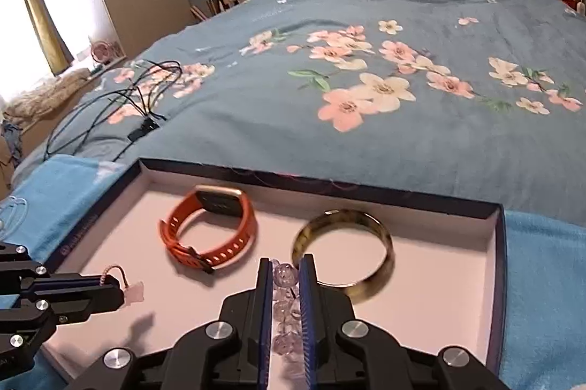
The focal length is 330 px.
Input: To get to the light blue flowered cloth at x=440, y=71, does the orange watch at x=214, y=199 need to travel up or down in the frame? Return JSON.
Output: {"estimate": "up"}
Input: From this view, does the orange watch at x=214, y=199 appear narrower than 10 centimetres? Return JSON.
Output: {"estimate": true}
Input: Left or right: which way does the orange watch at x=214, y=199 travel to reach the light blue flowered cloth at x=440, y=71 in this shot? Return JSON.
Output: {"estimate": "right"}
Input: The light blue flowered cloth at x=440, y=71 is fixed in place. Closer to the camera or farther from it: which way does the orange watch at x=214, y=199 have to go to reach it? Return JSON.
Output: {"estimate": "farther"}
